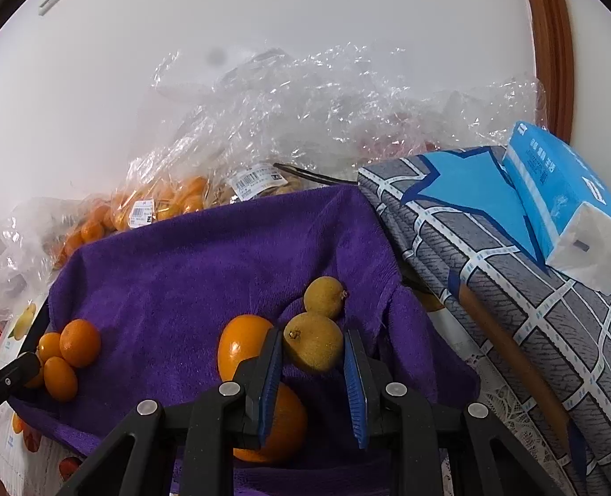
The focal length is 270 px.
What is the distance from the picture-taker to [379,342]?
0.386 ft

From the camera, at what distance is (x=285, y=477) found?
71 mm

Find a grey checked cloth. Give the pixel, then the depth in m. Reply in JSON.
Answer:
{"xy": [530, 286], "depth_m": 0.100}

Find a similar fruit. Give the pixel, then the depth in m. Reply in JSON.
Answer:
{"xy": [324, 297], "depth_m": 0.153}

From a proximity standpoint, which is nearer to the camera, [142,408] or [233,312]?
[142,408]

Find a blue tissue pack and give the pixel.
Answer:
[569,206]

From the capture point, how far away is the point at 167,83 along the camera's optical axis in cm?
30.1

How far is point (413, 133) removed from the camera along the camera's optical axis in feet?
0.919

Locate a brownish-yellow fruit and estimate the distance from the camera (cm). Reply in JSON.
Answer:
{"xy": [313, 341], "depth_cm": 10.9}

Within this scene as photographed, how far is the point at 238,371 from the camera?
85 mm

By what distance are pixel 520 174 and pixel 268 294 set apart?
238 millimetres

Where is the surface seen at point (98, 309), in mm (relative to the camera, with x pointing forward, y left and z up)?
(207, 205, -56)

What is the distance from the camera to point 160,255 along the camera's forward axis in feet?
0.803

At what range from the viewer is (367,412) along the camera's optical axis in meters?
0.066

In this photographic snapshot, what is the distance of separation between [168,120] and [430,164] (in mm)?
342

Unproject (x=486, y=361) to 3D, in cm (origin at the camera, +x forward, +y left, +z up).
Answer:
(11.9, -10.2, -6.2)

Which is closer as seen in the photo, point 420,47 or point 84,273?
point 84,273

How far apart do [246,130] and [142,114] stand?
182mm

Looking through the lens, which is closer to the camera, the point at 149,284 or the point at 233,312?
the point at 233,312

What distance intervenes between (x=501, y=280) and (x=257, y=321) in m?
0.124

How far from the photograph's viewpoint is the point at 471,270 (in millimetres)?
118
